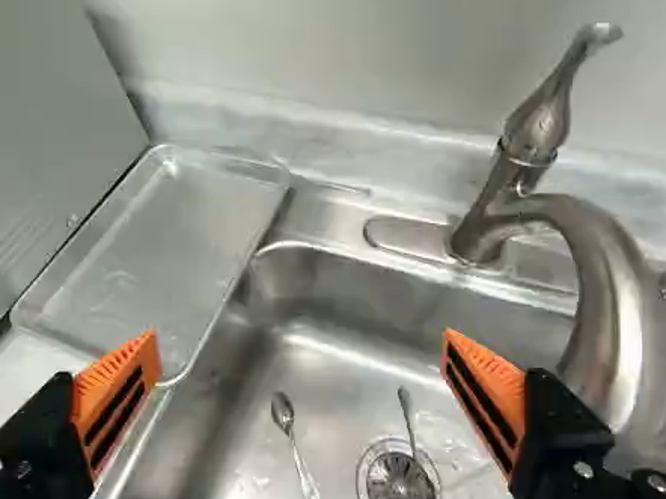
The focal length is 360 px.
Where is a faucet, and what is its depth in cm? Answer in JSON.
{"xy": [617, 365], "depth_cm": 17.9}
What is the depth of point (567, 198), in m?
0.245
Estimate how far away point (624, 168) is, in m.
0.380
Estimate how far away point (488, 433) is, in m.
0.137
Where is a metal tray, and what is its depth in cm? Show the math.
Location: (157, 260)
Edge pixels: (91, 355), (205, 152)
Size in pixels = sqrt((205 - 91)**2 + (355 - 152)**2) = 233 px
Actual size ~ 31.8 cm
Depth = focal length * actual size / size in pixels = 360 * 31.8 / 233 = 49.1 cm
